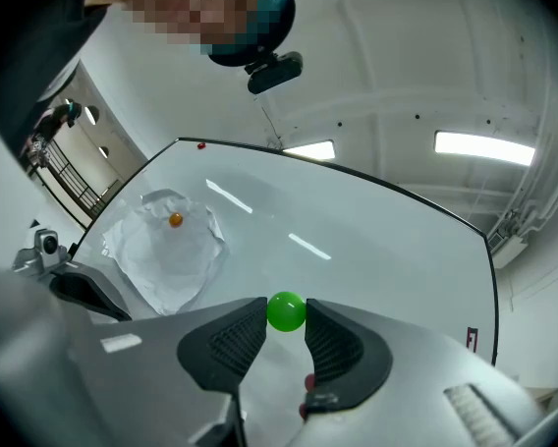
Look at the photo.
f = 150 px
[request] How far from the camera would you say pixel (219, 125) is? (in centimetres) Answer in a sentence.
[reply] The z-distance from the camera to pixel (219, 125) is 187.6 centimetres.
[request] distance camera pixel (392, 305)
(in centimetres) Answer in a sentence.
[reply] Pixel (392, 305) appears at a camera distance of 18.1 centimetres.
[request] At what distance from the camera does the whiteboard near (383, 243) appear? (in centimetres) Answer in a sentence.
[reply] The distance from the camera to the whiteboard near (383, 243) is 24.1 centimetres.
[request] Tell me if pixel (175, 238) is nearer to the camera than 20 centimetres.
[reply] no
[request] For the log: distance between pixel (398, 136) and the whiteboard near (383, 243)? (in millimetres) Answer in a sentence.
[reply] Going straight from pixel (398, 136) to the whiteboard near (383, 243) covers 2393 millimetres.
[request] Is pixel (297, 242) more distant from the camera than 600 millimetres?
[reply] no
